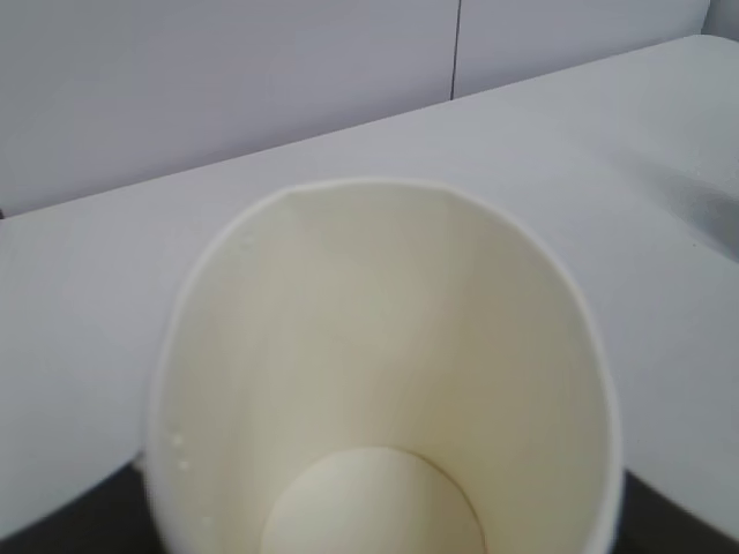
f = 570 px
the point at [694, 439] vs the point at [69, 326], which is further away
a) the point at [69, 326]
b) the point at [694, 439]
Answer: a)
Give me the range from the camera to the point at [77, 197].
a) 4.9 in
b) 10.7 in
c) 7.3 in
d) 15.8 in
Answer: d)
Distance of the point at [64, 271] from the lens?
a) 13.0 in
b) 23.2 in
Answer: a)
